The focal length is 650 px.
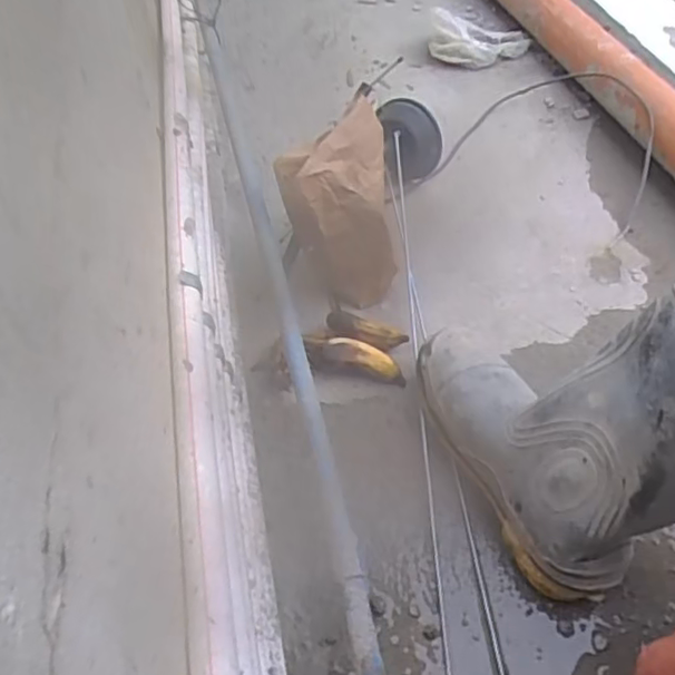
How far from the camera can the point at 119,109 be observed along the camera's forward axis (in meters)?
0.574

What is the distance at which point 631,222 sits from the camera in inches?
35.24

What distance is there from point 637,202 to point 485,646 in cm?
63.9

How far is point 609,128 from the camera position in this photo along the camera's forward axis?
1.011 metres

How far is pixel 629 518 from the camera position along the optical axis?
508mm

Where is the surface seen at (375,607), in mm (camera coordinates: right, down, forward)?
(35, 249, 603)

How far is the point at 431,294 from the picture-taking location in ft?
2.653

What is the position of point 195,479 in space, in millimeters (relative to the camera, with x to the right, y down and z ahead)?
(-88, 88, 407)

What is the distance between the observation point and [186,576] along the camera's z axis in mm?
366

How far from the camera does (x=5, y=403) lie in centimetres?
19.2

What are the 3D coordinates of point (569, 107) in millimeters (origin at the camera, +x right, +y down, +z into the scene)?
(368, -364, 1035)

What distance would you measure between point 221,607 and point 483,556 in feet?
1.125

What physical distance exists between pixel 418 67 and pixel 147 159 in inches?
25.12

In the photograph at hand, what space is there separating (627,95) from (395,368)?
578mm

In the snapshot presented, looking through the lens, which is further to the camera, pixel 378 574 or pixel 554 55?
pixel 554 55

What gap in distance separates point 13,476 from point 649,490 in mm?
454

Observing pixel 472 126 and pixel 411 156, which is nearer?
pixel 411 156

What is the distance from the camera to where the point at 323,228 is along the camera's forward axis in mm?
715

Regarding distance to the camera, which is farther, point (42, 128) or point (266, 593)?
point (266, 593)

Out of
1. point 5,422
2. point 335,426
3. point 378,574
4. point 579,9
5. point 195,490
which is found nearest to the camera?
point 5,422

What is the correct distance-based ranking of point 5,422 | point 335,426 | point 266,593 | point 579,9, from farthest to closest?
point 579,9, point 335,426, point 266,593, point 5,422

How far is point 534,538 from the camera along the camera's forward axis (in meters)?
0.567

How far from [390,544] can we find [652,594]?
24.1 cm
